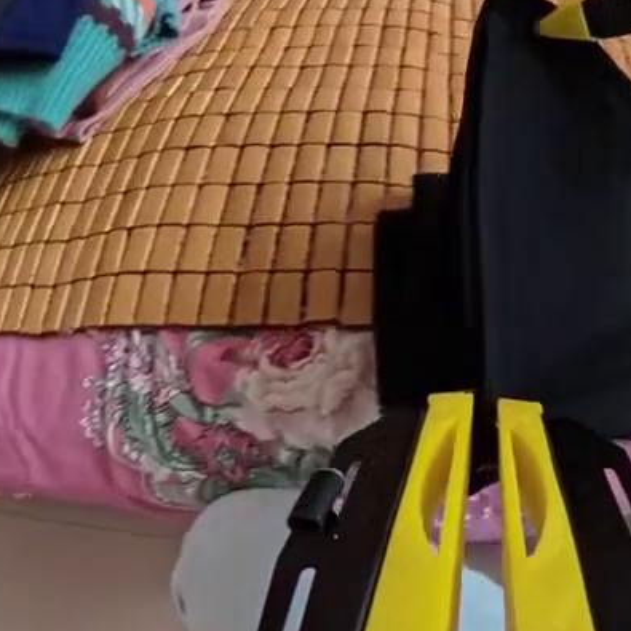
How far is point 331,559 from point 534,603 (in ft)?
0.119

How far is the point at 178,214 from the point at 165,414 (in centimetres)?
14.4

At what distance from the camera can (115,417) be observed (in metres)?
0.290

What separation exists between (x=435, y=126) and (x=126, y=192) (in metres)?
0.252

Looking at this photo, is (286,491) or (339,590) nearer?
(339,590)

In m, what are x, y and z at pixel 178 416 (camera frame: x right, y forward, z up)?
(-0.088, 0.281, -0.058)

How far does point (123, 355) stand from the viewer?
0.302m

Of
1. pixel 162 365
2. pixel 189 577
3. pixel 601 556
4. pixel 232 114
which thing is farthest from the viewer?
pixel 232 114

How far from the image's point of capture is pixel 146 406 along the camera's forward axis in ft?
0.945

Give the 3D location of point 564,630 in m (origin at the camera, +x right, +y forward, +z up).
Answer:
(0.034, 0.049, -0.048)

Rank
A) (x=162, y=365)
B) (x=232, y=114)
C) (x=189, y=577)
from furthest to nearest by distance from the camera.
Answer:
(x=232, y=114), (x=162, y=365), (x=189, y=577)

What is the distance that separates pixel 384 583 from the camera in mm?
67

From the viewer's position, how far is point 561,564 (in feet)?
0.195

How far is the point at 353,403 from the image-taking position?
10.17 inches

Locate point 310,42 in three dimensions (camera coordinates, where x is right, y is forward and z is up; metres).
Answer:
(-0.026, 0.433, 0.276)

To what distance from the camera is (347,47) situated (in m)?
0.419

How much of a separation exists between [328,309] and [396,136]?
0.519 ft

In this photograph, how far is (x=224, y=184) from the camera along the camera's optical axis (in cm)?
35.0

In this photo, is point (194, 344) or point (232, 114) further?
point (232, 114)

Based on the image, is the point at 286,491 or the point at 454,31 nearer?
the point at 286,491

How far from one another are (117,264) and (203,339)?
9.6 centimetres

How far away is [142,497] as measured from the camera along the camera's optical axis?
29.0cm

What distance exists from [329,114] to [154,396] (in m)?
0.251
